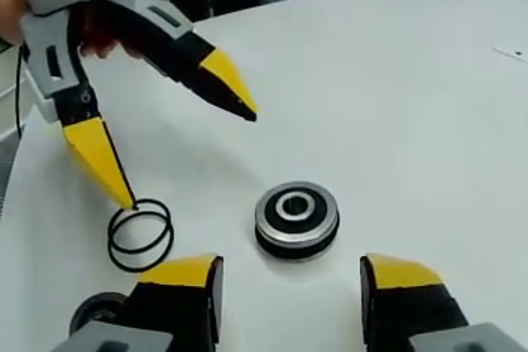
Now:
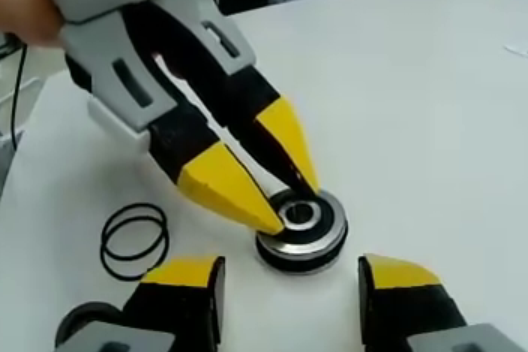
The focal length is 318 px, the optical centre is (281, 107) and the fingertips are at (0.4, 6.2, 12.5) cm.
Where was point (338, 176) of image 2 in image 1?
[329, 169]
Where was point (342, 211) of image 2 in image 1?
[334, 204]
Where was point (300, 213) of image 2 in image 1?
[295, 205]
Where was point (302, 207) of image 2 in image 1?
[297, 199]
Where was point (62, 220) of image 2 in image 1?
[67, 217]
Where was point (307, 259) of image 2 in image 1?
[302, 247]
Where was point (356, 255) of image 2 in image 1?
[354, 251]
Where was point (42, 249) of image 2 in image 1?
[50, 245]
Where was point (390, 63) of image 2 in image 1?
[379, 63]
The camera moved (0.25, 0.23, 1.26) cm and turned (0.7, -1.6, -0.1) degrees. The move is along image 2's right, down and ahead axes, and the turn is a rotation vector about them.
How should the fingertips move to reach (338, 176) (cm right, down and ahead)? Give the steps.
Same point in image 1: (329, 169)
Lens distortion: small
Without the rotation = (329, 169) rotated by (-0.7, 1.6, 0.1) degrees = (338, 173)
Parallax in y = 173 − 176 = -3 px, too small to triangulate
Estimated depth ≈ 18.3 cm
Right of the camera ≈ 3.4 cm
Down from the camera ≈ 4.1 cm
Offset = (right, down, depth) − fingertips = (3.4, 4.1, 18.3) − (0.4, 6.2, 12.5) = (3.0, -2.1, 5.8) cm
Between the fingers? no
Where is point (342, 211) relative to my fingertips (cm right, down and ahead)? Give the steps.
Same point in image 1: (334, 204)
Lens distortion: small
Without the rotation = (334, 204) rotated by (-0.7, 1.6, 0.1) degrees = (343, 209)
Parallax in y = 209 − 211 = -2 px, too small to triangulate
Estimated depth ≈ 13.6 cm
Right of the camera ≈ 2.8 cm
Down from the camera ≈ 4.7 cm
Offset = (right, down, depth) − fingertips = (2.8, 4.7, 13.6) − (0.4, 6.2, 12.5) = (2.4, -1.5, 1.1) cm
Between the fingers? maybe
